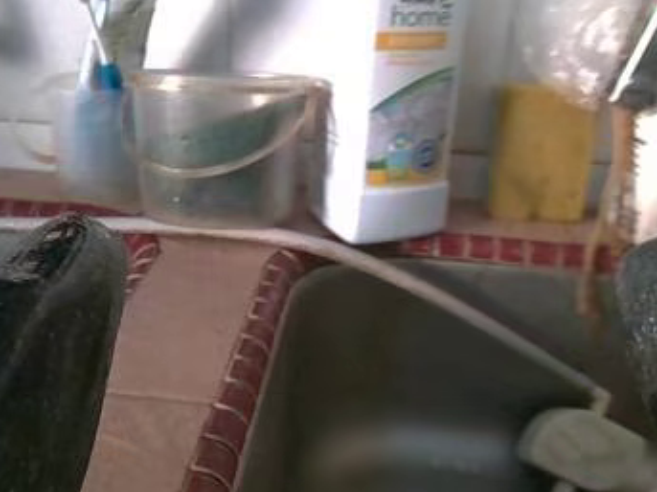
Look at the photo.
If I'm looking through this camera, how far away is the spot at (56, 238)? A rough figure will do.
88mm.
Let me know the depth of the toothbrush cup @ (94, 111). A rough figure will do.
Estimated at 495mm.
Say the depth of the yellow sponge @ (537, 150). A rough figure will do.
Approximately 511mm.
